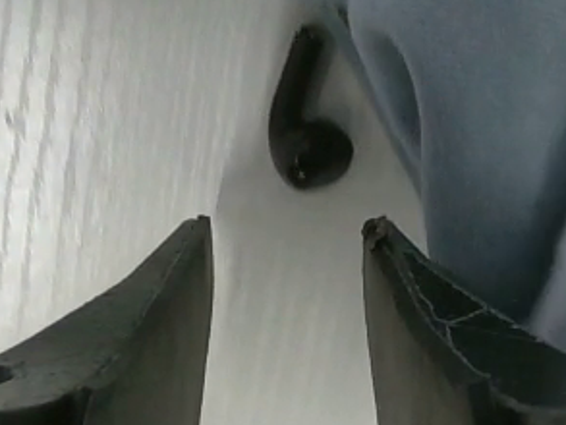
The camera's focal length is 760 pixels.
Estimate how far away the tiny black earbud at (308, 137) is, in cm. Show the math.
Actual size ≈ 2.8 cm
Opposite edges: (288, 54), (320, 185)
Apparent size = √((320 − 288)² + (185 − 54)²) = 135 px
Depth = focal length × actual size ÷ apparent size = 760 × 2.8 ÷ 135 = 15.8 cm
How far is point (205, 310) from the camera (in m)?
0.13
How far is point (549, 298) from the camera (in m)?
0.12
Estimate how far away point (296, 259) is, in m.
0.17
